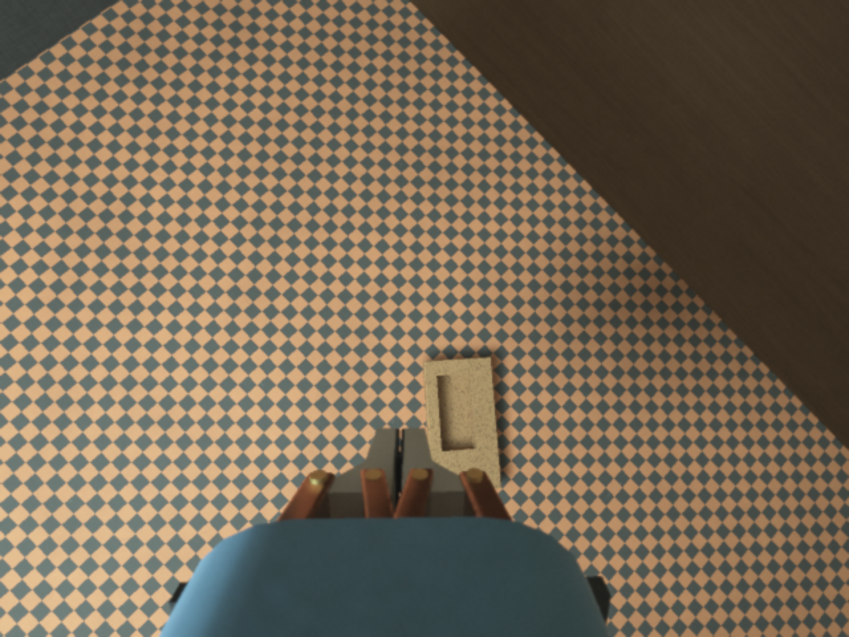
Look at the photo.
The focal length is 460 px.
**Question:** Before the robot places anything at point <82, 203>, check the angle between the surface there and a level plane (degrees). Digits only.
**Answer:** 0

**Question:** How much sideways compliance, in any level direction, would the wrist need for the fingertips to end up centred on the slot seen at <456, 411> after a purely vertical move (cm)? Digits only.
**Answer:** 4

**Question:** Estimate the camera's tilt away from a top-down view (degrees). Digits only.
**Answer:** 10

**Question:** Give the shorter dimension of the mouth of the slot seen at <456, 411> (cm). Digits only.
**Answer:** 2

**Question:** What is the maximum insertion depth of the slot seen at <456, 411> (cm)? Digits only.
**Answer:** 1

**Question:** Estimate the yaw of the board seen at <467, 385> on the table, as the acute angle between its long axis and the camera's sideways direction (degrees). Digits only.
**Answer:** 86

